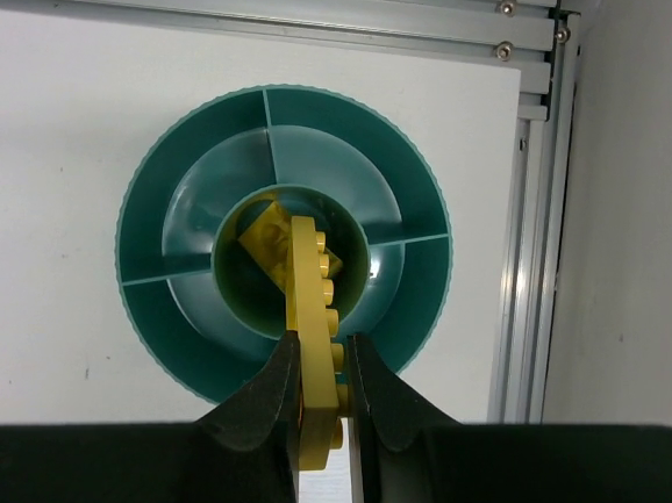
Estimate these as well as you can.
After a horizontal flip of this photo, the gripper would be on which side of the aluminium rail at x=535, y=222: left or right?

right

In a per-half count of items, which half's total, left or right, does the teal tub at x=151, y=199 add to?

left

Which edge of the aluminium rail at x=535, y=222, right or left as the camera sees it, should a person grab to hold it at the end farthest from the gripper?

right

